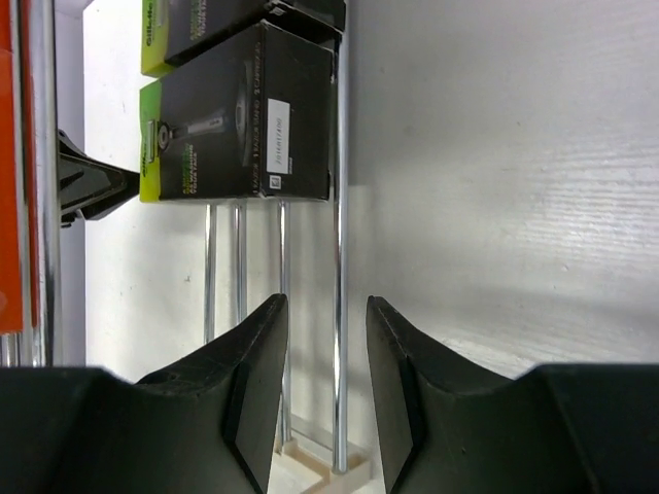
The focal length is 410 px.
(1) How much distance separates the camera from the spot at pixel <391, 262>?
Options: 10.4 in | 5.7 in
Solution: 10.4 in
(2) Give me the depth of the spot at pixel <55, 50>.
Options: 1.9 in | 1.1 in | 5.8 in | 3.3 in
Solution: 5.8 in
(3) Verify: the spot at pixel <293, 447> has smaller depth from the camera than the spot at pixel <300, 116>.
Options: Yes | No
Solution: No
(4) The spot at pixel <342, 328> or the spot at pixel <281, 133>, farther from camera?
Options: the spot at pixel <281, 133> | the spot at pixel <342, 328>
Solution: the spot at pixel <342, 328>
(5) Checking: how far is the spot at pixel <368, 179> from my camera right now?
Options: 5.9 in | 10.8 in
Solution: 10.8 in
